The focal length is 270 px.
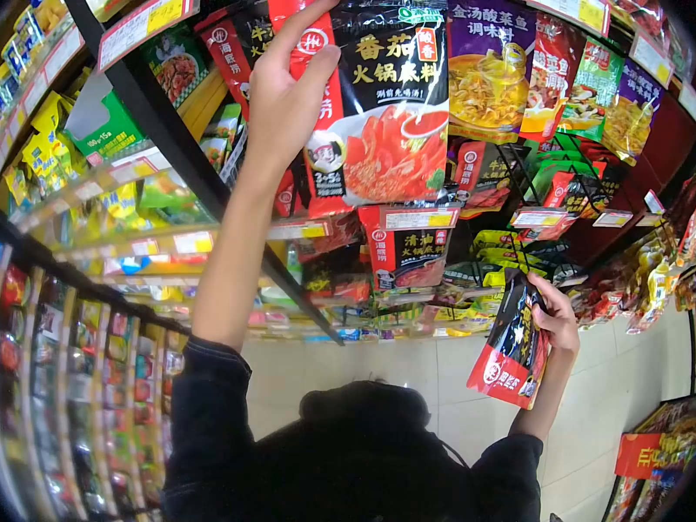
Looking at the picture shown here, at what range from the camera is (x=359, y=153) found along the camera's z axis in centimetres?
23.0

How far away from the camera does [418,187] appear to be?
255mm

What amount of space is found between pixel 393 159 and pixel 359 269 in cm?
53.4

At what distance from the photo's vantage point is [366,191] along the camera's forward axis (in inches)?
10.05

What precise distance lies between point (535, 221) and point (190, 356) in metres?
0.50

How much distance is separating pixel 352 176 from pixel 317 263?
48.5 cm

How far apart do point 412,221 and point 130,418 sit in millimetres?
1515

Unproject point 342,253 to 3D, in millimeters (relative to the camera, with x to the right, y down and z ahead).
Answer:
(-15, -19, 722)

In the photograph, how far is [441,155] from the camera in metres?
0.24

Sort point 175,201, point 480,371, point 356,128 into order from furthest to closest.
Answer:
1. point 175,201
2. point 480,371
3. point 356,128

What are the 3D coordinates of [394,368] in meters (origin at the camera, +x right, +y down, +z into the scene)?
(0.277, 0.628, 1.467)

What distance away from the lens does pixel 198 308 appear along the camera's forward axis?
0.27 m

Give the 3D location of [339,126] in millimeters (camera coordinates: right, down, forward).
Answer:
(-6, -118, 214)

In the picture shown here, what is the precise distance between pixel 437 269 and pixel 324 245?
0.774 ft

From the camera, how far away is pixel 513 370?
10.79 inches

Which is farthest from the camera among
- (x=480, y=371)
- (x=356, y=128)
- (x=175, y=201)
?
(x=175, y=201)

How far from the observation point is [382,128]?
0.21 metres

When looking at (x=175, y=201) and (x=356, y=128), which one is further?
(x=175, y=201)

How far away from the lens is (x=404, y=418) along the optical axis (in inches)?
20.15

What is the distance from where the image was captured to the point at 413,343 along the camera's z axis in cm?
143.2

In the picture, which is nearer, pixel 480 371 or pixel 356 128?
pixel 356 128

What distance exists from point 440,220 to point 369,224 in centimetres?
12.2
